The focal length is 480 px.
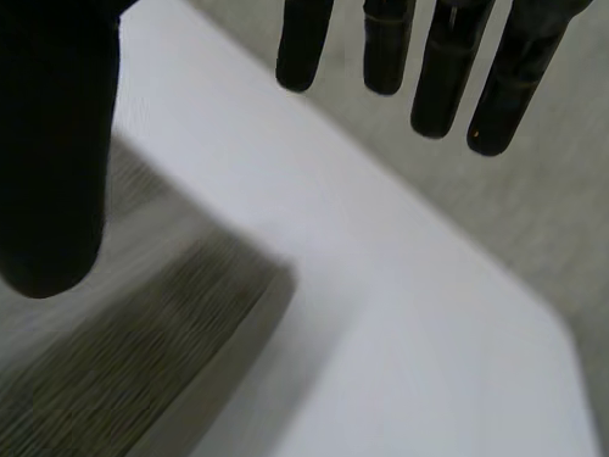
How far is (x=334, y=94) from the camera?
62.6 cm

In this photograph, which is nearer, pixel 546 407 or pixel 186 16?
pixel 546 407

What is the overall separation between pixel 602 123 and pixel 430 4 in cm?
23.3

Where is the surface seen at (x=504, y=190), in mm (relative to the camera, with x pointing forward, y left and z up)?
(589, -246, 46)

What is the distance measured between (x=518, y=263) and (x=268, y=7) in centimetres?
46.0

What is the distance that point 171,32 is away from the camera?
0.559 m

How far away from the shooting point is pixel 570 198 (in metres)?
0.565

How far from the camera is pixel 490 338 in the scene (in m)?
0.452

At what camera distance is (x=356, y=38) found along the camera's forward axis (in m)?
0.593

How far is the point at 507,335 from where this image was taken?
1.576 ft

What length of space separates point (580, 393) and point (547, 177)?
0.793ft

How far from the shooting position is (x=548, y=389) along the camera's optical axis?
448 millimetres

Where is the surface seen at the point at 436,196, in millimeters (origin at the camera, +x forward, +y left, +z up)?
(622, -171, 41)

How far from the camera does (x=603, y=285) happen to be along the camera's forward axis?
23.01 inches

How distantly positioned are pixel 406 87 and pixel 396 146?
0.246 feet

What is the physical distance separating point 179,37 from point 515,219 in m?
0.464

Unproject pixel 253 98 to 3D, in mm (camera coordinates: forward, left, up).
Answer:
(561, 59, 152)

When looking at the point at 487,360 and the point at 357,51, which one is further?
the point at 357,51

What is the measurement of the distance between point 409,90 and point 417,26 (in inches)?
2.90

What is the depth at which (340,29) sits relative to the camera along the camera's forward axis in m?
0.596
